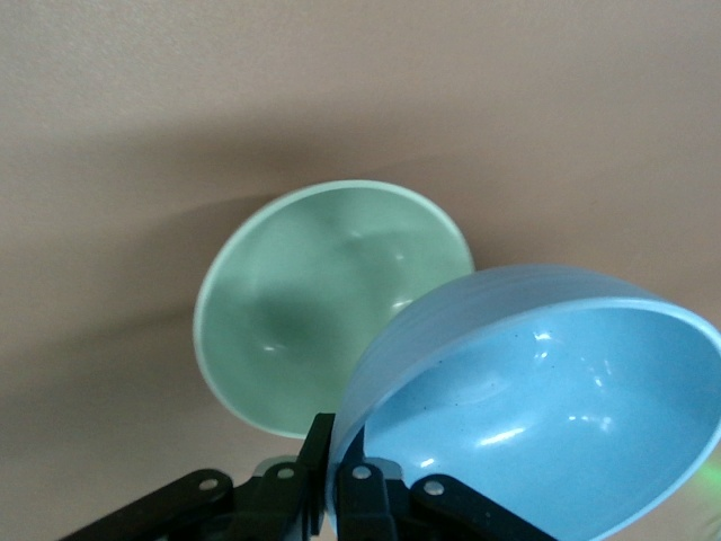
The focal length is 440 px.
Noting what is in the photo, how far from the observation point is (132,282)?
0.221 meters

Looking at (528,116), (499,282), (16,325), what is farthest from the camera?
(528,116)

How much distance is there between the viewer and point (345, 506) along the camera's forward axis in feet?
0.321

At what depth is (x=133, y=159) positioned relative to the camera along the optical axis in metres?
0.200

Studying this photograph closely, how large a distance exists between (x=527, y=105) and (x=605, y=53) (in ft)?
0.193

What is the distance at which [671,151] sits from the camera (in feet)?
1.012

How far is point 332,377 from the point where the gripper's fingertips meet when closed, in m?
0.105

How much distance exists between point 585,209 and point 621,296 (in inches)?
8.63

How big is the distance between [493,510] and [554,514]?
0.272 feet

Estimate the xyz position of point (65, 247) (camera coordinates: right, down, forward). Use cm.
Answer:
(-14.1, -1.3, 20.4)

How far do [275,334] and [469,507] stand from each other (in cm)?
17.1

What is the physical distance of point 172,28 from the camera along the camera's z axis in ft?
0.610

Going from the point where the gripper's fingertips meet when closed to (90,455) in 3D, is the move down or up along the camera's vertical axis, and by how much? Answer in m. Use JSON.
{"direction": "down", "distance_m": 0.042}

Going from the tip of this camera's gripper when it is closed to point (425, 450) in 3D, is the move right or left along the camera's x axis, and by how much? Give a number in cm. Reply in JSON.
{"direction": "right", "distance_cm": 3.5}

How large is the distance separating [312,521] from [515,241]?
22.3 centimetres

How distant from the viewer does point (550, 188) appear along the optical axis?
0.285 metres

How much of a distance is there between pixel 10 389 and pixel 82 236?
3.57 inches

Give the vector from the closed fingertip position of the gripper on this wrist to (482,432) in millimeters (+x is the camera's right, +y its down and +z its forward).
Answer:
(59, 2, 13)

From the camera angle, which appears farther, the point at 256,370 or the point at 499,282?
the point at 256,370

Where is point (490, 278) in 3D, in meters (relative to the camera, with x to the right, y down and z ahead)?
(0.037, 0.001, 0.129)

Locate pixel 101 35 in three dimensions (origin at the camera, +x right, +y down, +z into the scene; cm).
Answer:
(-10.8, -9.9, 17.9)

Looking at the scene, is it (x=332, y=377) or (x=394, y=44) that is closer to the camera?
(x=394, y=44)

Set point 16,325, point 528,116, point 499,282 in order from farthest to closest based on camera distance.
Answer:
1. point 528,116
2. point 16,325
3. point 499,282

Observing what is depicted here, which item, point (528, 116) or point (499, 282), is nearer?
point (499, 282)

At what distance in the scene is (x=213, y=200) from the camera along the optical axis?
0.717ft

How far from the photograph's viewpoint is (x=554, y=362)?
17.1 cm

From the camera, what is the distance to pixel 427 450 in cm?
17.2
